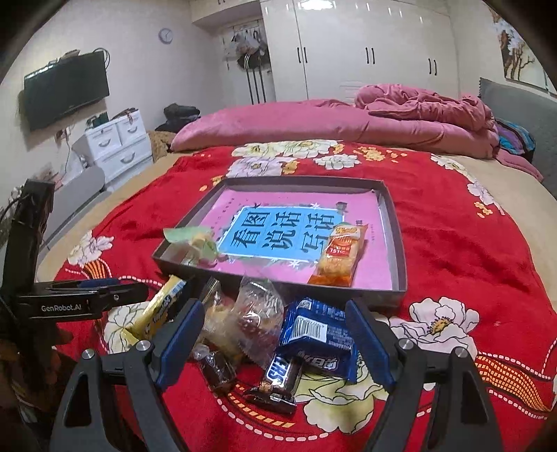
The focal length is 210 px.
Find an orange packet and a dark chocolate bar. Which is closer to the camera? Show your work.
Orange packet: pixel (339, 256), depth ≈ 21.6 cm
Dark chocolate bar: pixel (279, 379), depth ≈ 14.0 cm
Compare the depths: 14.0 < 21.6
Closer: dark chocolate bar
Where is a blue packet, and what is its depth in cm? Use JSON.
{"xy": [318, 336], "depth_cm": 15.0}
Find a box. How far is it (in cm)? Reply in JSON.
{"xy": [396, 243], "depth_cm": 22.5}
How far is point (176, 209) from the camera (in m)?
0.391
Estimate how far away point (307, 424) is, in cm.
11.6
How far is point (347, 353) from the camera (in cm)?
14.4
